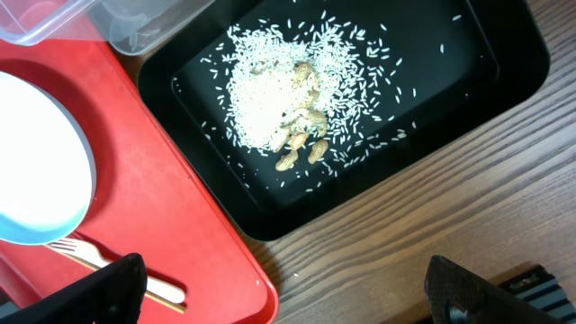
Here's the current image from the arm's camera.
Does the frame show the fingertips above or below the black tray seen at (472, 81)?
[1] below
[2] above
1
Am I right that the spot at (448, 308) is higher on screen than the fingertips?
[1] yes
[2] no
2
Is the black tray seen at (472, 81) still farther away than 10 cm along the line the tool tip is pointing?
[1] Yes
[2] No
1
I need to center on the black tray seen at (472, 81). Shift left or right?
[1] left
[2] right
2
